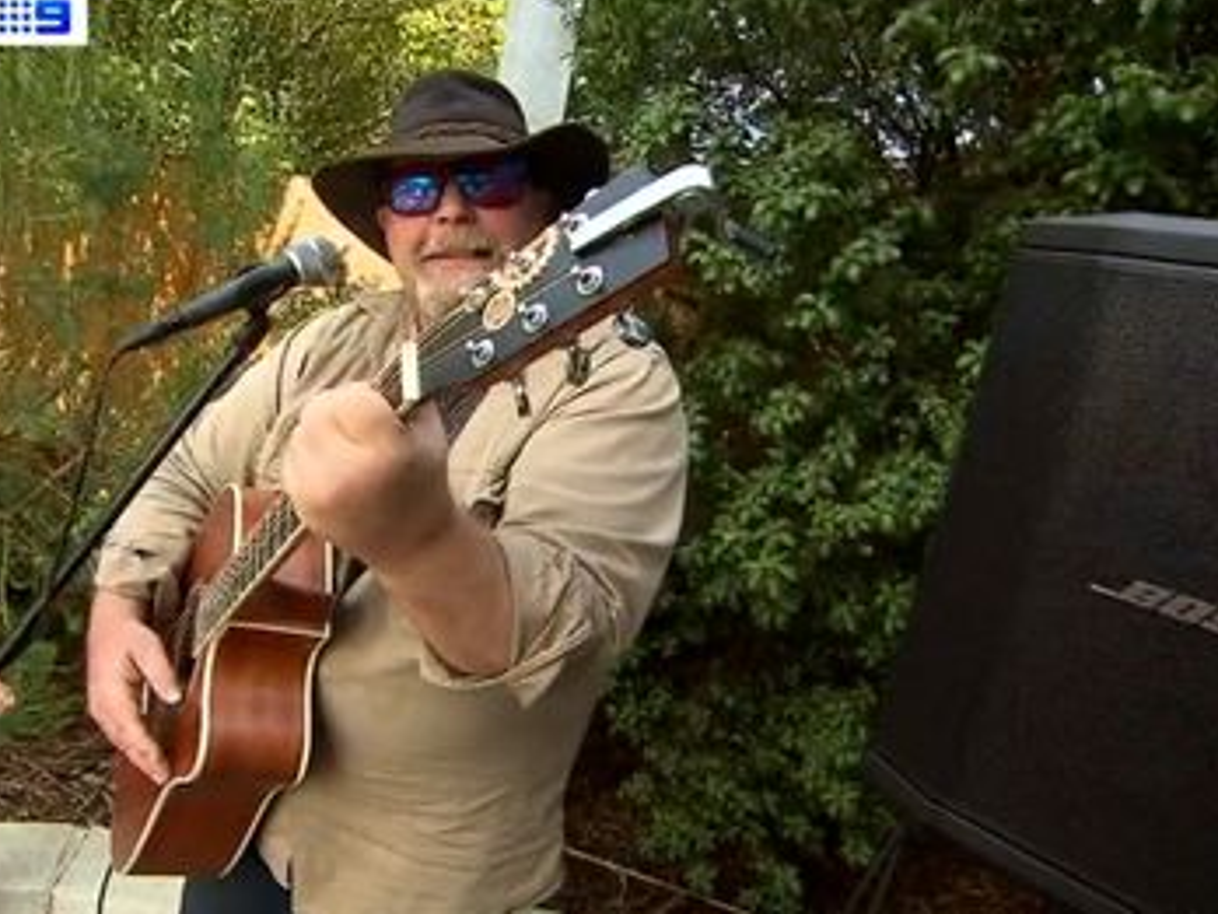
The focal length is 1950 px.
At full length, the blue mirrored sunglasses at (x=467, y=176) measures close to 13 cm.
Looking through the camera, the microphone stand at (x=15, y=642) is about 173 cm away.
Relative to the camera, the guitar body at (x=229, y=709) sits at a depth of 168 cm.
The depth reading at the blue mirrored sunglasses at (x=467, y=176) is 180 cm.
